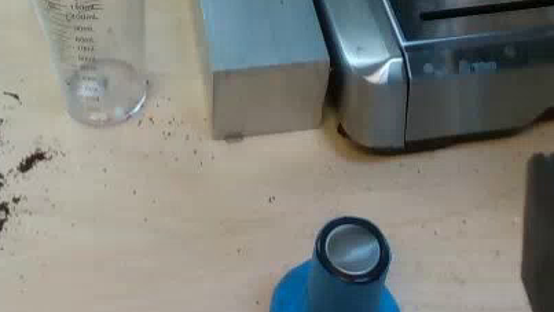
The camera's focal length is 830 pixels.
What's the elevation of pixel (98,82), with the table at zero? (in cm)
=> 3 centimeters
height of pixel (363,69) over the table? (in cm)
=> 5 centimeters
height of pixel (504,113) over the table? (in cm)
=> 2 centimeters
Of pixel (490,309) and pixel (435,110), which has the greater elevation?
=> pixel (435,110)
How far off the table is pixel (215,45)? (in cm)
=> 5 centimeters
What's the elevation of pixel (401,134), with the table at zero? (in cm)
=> 2 centimeters
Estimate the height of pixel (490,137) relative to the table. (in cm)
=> 0 centimeters
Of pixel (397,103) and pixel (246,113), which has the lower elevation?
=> pixel (246,113)
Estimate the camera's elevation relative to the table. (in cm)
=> 33 centimeters
